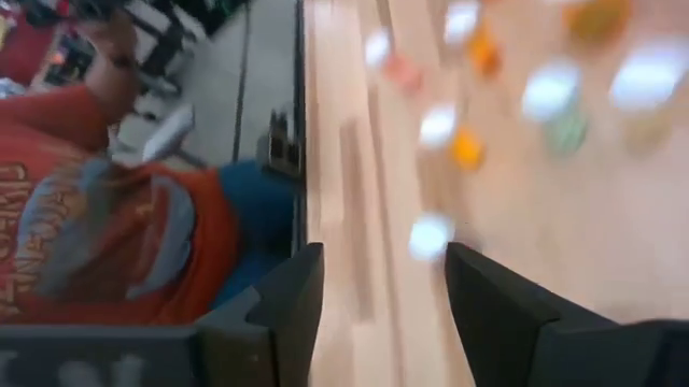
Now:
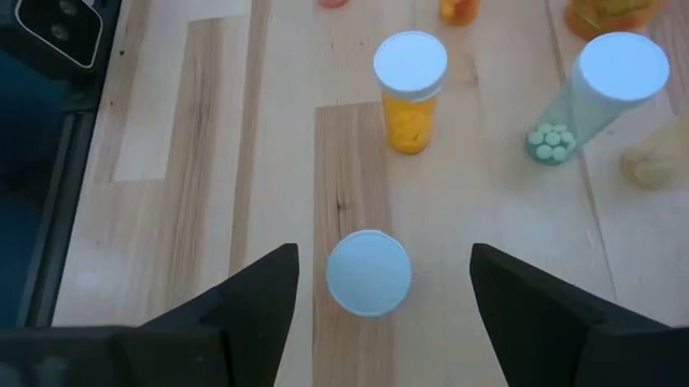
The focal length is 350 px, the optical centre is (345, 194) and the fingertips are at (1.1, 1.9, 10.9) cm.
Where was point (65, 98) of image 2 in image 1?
[291, 190]
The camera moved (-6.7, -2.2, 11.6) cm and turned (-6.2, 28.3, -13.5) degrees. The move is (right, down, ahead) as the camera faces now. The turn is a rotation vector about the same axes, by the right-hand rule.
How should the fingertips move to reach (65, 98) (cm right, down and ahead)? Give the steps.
Same point in image 1: (291, 190)
Lens distortion: small, but there's too little parallax to triangulate reliably
Depth: about 21.7 cm
Right of the camera: about -17.7 cm
Down from the camera: about -6.1 cm
From the fingertips = (right, down, depth) - fingertips = (-17.7, -6.1, 21.7) - (1.1, 1.9, 10.9) = (-18.8, -8.0, 10.8) cm
Is that point where the fingertips would close? no
